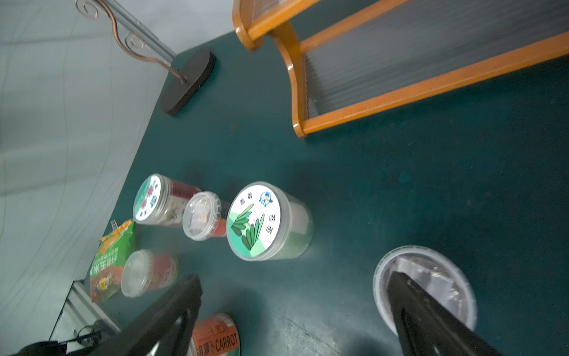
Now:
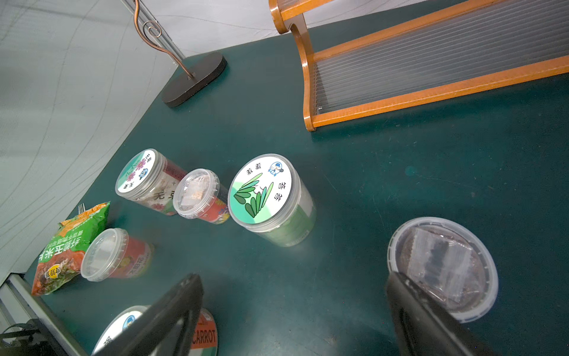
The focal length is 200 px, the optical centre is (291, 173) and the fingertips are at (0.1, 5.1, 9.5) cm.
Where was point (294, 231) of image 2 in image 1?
[292, 251]
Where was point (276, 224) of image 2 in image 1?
[271, 254]
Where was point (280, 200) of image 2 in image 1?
[271, 233]
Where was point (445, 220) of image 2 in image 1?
[430, 251]
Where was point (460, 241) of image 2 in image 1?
[441, 273]
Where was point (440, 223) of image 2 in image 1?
[424, 254]
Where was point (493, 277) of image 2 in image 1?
[471, 310]
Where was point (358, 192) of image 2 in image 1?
[353, 202]
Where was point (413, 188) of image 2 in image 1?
[407, 197]
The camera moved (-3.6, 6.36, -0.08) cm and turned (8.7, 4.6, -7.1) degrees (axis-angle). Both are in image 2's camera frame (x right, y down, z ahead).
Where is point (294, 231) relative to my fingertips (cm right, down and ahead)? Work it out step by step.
In image 1: (292, 251)
Lens distortion: small
Corrected for the turn = (292, 251) rotated by (-8.7, -4.6, 7.1) degrees = (263, 287)
Shift in y = 287 − 231 = 56 px
Pixels from centre = 287 − 173 = 114 px
Depth = (focal length × move down − pixels from centre × move ahead) ÷ shift = (200 × 6.36 − 114 × (-0.08)) ÷ 56 = (1272 − (-9.12)) ÷ 56 = 1281.12 ÷ 56 = 22.9 cm
Right of the camera ≈ 0.4 cm
Down from the camera ≈ 6.2 cm
Offset = (right, down, depth) − fingertips = (0.4, 6.2, 22.9) − (0.1, 5.1, 9.5) = (0.3, 1.1, 13.4) cm
Is that point where the fingertips would close? no
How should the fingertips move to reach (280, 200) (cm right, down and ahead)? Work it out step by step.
In image 1: (271, 233)
Lens distortion: small
Corrected for the turn = (271, 233) rotated by (-8.7, -4.6, 7.1) degrees = (243, 265)
Shift in y = 265 − 200 = 65 px
Pixels from centre = 265 − 173 = 92 px
Depth = (focal length × move down − pixels from centre × move ahead) ÷ shift = (200 × 6.36 − 92 × (-0.08)) ÷ 65 = (1272 − (-7.36)) ÷ 65 = 1279.36 ÷ 65 = 19.7 cm
Right of the camera ≈ -1.1 cm
Down from the camera ≈ 2.5 cm
Offset = (right, down, depth) − fingertips = (-1.1, 2.5, 19.7) − (0.1, 5.1, 9.5) = (-1.2, -2.6, 10.2) cm
Is that point where the fingertips would close? no
